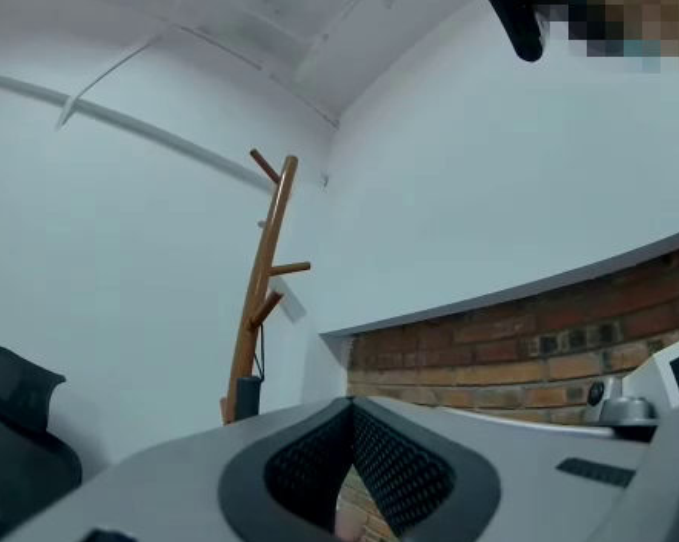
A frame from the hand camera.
Input: Is the spot at pixel (x=320, y=453) or is the spot at pixel (x=241, y=99) the farther one from the camera? Format: JSON
Output: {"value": "spot at pixel (x=241, y=99)"}
Input: Find which of the spot at pixel (x=283, y=181) and the spot at pixel (x=407, y=277) lies farther from the camera. Format: JSON
Output: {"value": "spot at pixel (x=407, y=277)"}
Input: What's the depth of the spot at pixel (x=404, y=350) in this frame? (Unit: centimeters) Format: JSON
Output: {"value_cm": 72.0}
Input: what depth is the spot at pixel (x=484, y=145) at
(Unit: centimeters) Format: JSON
Output: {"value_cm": 58.1}
Input: Depth estimate for the spot at pixel (x=206, y=358), please. (Unit: centimeters) Format: JSON
Output: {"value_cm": 72.2}
